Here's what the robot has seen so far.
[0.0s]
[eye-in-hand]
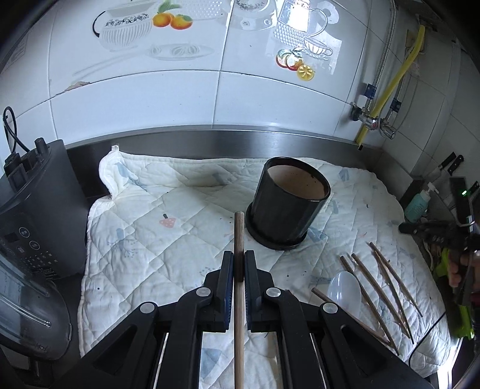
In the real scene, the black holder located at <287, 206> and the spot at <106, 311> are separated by 11.1 inches, point to point.
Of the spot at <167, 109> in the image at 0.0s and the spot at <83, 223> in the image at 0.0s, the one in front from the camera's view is the spot at <83, 223> in the image at 0.0s.
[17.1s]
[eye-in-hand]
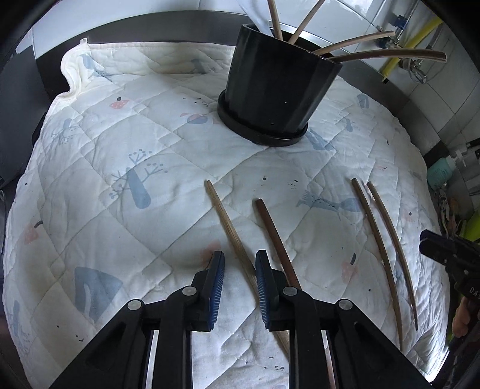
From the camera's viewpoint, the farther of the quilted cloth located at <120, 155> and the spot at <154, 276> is the quilted cloth located at <120, 155>.
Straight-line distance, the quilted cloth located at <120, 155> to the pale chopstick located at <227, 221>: 4.8 inches.
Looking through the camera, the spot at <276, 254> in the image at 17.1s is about 5.4 inches away.
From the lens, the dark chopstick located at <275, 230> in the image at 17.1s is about 5.6 inches away.
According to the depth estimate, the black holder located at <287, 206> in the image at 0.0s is 9.2 inches from the camera.
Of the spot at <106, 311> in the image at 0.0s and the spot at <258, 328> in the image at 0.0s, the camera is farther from the spot at <106, 311> in the image at 0.0s.
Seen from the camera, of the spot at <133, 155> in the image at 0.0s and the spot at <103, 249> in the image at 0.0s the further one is the spot at <133, 155> in the image at 0.0s.
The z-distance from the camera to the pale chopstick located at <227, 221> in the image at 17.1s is 5.5 inches.
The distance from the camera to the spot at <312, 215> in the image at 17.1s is 6.4 inches.
